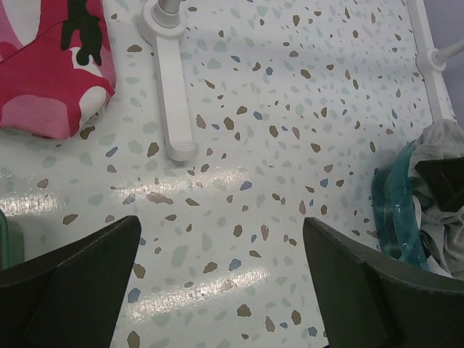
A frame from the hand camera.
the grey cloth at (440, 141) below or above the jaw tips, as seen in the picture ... Above
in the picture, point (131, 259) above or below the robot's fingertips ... Below
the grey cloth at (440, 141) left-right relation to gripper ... Right
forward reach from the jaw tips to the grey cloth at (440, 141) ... 22.1cm
